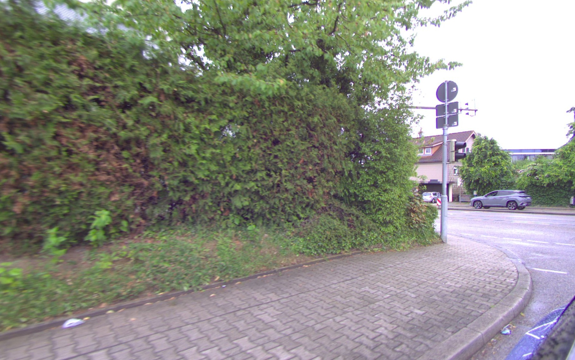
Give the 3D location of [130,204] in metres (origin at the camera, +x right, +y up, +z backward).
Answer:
(-2.03, -0.30, -4.04)

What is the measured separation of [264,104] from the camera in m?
4.81

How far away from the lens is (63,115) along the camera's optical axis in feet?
11.1

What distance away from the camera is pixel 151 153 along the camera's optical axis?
395 cm

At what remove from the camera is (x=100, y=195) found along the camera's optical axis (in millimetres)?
3639

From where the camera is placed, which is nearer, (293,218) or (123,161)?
(123,161)

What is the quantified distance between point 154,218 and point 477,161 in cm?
3822

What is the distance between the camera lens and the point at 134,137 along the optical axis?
390 centimetres

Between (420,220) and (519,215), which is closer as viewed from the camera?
(420,220)

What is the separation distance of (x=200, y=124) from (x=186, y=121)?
19 centimetres

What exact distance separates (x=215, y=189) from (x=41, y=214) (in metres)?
2.07

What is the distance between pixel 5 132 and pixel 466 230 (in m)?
13.8

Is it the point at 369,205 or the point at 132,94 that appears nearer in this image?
the point at 132,94

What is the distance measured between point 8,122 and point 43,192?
733mm

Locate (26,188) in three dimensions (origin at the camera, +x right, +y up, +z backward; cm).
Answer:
(-269, -8, -321)

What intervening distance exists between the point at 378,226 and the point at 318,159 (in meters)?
2.12

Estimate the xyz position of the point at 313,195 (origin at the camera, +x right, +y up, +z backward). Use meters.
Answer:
(0.47, -0.26, -5.55)

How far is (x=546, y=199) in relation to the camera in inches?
1202

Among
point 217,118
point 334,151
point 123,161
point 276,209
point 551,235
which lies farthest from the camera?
point 551,235

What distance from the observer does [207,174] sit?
458 centimetres

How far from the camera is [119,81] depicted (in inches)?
148

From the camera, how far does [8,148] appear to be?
3.66 m

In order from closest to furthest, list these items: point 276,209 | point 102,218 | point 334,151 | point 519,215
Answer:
point 102,218 < point 276,209 < point 334,151 < point 519,215
